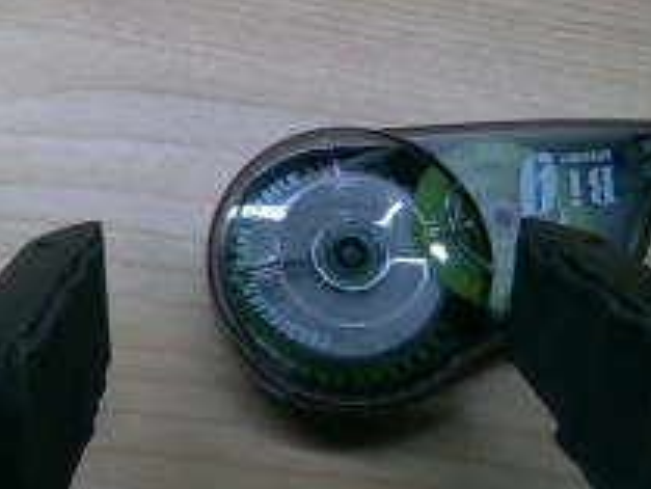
For this image, determine the depth of the desk at (60,79). Round it.
Answer:
14cm.
For this image, determine the depth of the point at (412,394). Round it.
Answer:
11cm.
For this image, determine the depth of the point at (219,119). Round it.
Answer:
14cm.
For this image, determine the depth of the correction tape dispenser at (403,256). Round it.
Answer:
11cm.
